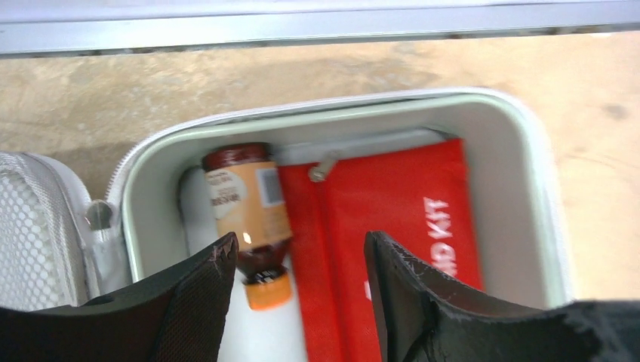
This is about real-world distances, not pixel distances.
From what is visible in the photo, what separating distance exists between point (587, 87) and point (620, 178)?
0.277ft

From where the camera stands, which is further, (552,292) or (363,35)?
(363,35)

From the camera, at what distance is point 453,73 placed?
0.848 feet

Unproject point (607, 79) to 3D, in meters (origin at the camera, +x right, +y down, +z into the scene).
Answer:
(0.247, -0.091, 0.280)

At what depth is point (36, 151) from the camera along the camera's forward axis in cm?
21.2

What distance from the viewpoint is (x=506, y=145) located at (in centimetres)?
19.3

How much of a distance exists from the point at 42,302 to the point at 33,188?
47 mm

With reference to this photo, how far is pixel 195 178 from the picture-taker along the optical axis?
0.221 metres

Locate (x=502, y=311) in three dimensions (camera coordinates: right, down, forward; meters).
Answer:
(0.035, 0.025, 0.063)

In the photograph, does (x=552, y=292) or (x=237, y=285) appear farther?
(x=237, y=285)

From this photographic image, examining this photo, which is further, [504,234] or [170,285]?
[504,234]

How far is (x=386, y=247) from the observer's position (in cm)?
12.9

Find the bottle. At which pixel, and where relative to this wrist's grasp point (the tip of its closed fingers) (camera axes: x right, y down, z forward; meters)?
[247,203], offset (-0.036, -0.014, 0.037)

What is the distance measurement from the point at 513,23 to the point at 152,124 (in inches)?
11.85

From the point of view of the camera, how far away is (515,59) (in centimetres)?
26.7

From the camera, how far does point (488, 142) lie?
0.678ft

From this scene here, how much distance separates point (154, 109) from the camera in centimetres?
22.3

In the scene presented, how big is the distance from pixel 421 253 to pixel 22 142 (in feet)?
0.900
